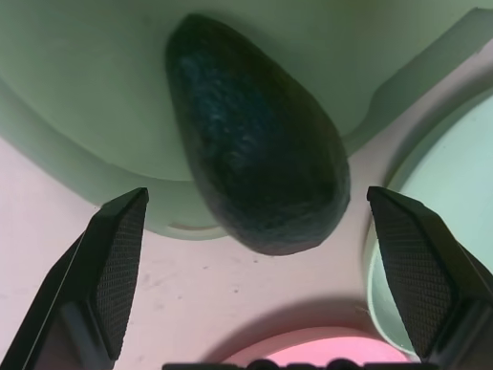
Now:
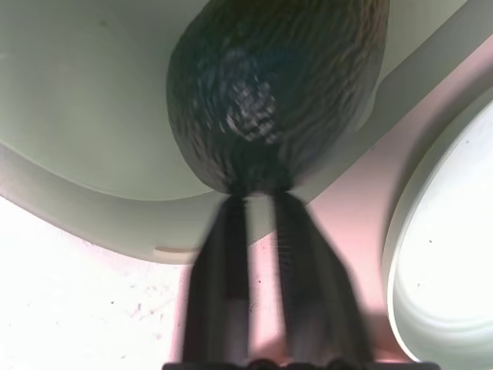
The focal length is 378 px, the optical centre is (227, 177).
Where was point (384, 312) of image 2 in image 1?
[362, 297]
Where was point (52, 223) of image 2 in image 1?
[77, 194]
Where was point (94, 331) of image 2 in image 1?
hidden
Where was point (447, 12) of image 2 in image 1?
[436, 33]
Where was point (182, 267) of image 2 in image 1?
[189, 243]
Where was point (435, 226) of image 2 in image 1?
hidden
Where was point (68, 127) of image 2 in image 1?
[101, 108]
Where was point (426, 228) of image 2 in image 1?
hidden
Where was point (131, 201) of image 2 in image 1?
[150, 179]
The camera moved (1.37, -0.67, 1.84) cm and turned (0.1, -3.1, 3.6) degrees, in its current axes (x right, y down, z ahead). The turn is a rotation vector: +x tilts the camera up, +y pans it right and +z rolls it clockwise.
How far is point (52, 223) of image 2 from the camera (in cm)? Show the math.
Same point in image 1: (77, 194)
Lens distortion: small
Corrected for the turn = (77, 194) rotated by (-0.1, 3.1, -3.6) degrees = (102, 203)
Parallax in x = 102 - 52 = 50 px
Pixels from centre = 102 - 227 = -125 px
Depth = (focal length * move right - pixels from centre * move ahead) / parallax = (378 * 1.37 - (-125) * 1.84) / 50 = (517.86 - (-230)) / 50 = 747.86 / 50 = 15.0 cm
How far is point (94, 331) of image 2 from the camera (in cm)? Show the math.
Same point in image 1: hidden, so can't triangulate
Depth by eye: about 17.3 cm
